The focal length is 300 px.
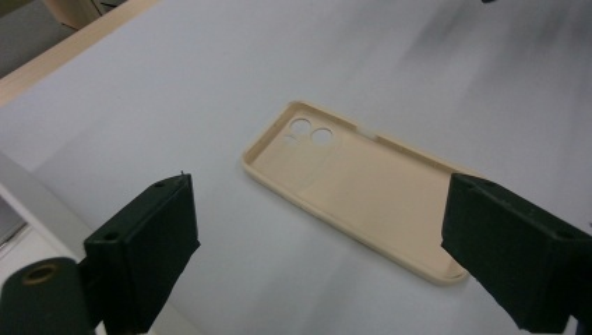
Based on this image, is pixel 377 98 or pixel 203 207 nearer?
pixel 203 207

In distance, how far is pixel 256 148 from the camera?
24.4cm

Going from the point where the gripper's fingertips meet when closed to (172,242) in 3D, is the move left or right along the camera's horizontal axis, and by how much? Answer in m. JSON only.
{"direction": "left", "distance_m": 0.042}

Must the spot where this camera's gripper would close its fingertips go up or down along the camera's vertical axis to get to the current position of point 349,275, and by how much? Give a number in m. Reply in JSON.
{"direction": "down", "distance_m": 0.058}

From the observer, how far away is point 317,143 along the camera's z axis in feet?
0.801

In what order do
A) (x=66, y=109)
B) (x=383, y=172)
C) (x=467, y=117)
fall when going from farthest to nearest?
(x=66, y=109), (x=467, y=117), (x=383, y=172)

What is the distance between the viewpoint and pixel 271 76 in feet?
0.978

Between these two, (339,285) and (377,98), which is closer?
(339,285)

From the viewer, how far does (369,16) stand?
0.342 meters

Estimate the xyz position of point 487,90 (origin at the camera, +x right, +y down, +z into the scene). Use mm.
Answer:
(167, -67, 260)

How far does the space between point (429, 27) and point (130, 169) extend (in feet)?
1.063

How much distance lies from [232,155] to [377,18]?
0.760 feet

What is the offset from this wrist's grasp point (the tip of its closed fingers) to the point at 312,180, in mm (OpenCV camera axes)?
(3, 2, 110)

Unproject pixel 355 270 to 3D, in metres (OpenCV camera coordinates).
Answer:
(0.037, 0.063, 0.185)

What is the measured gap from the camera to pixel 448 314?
0.166 m

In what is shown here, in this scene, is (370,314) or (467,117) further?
(467,117)

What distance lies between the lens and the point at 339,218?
20.4 cm

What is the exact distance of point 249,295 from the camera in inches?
7.17

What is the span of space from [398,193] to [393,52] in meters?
0.163

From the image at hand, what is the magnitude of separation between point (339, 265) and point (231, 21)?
0.314 m

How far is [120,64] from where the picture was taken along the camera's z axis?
0.335m

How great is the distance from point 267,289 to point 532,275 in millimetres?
144

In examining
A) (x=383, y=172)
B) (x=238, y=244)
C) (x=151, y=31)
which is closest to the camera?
(x=238, y=244)

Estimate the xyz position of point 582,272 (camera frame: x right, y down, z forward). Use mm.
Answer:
(61, 22, 64)

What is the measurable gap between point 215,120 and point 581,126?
0.961 feet

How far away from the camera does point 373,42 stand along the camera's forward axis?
12.35 inches

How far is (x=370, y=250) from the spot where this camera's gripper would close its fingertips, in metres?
0.098
